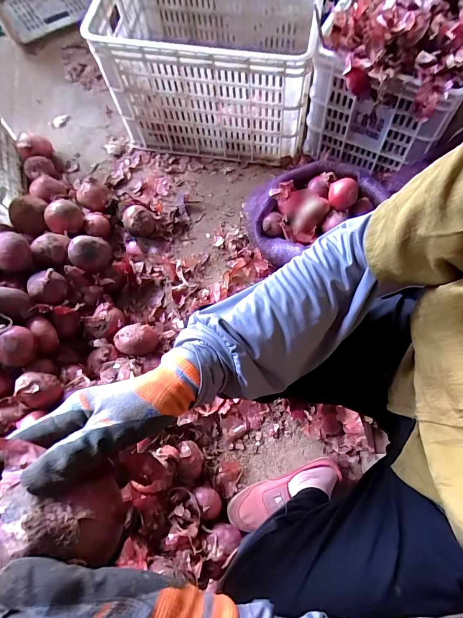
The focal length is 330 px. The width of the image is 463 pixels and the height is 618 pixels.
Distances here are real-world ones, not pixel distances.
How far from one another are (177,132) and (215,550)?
107.3 centimetres

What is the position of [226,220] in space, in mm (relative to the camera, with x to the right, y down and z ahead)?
(-5, -238, 966)

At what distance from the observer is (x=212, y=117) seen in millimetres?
967

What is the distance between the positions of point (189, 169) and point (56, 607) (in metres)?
1.061

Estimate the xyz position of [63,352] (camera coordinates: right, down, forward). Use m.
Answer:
(-0.382, 0.111, 0.798)

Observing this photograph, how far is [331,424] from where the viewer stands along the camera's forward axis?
65.8 centimetres

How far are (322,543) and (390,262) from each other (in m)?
0.288

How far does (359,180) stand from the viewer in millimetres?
821

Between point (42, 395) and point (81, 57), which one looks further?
point (81, 57)

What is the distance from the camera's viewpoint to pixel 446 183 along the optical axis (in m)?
0.232

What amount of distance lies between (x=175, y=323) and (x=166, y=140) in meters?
0.598

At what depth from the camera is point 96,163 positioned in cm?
112.6

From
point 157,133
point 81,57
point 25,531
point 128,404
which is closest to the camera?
point 25,531

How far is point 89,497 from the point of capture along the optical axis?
0.224 metres

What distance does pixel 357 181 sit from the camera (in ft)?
2.705

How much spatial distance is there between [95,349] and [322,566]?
2.116 ft

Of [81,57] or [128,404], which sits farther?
[81,57]

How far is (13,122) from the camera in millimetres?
1192

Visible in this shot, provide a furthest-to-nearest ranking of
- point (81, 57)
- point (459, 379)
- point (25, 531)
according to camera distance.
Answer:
point (81, 57) → point (459, 379) → point (25, 531)

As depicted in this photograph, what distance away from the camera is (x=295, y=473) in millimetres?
622

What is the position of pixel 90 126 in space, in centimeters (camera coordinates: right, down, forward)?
(-45.9, -59.7, 123.8)

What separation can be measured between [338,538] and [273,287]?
26.9 centimetres

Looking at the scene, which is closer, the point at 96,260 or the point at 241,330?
the point at 241,330
